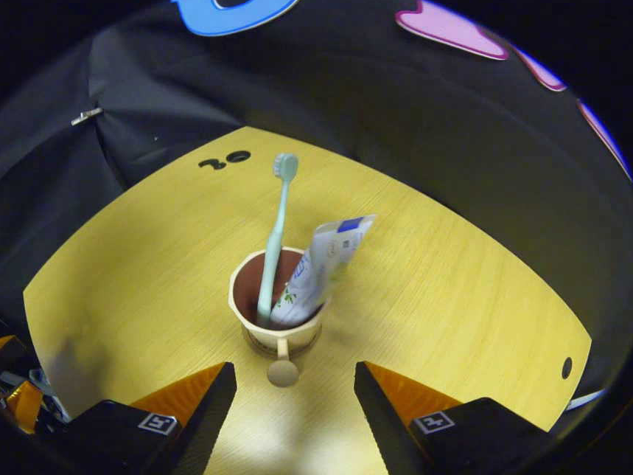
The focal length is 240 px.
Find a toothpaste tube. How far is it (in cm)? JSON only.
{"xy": [337, 237], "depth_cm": 12.6}
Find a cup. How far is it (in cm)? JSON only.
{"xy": [281, 342], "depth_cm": 15.9}
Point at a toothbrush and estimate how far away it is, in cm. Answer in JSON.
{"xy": [287, 161], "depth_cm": 14.8}
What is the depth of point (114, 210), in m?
0.411
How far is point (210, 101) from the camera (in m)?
0.486
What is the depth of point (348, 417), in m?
0.206
